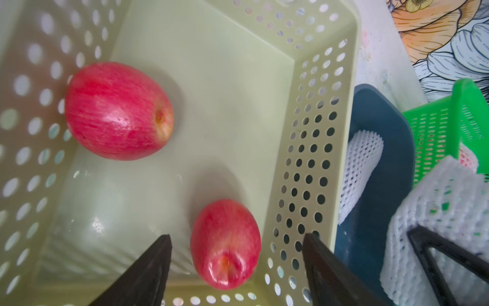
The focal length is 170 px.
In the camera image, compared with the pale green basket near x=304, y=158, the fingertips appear lower.
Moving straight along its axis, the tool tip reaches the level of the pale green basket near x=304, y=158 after 0.094 metres.
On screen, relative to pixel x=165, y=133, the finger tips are lower.
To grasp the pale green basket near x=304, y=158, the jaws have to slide right.
